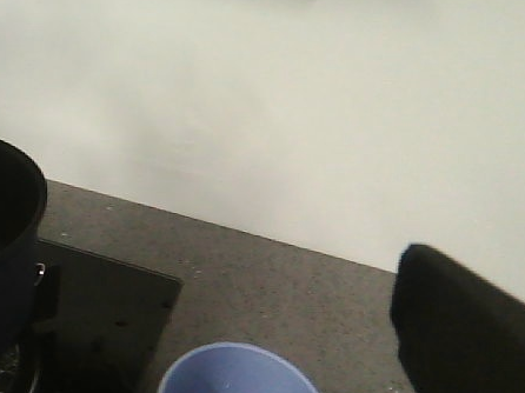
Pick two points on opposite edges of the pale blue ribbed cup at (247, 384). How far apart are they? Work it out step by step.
Physical size: about 7.8 cm
Endpoints: (160, 384), (312, 384)
Size in the image = 312 - 160 = 152 px
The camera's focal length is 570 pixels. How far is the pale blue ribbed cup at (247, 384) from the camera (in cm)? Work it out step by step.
Depth = focal length * physical size / size in the image = 570 * 7.8 / 152 = 29.2 cm
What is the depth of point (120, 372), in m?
0.41
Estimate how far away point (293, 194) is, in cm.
56.2
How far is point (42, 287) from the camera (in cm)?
40.7
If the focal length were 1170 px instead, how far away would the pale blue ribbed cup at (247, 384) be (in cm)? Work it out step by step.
Depth = focal length * physical size / size in the image = 1170 * 7.8 / 152 = 60.0 cm
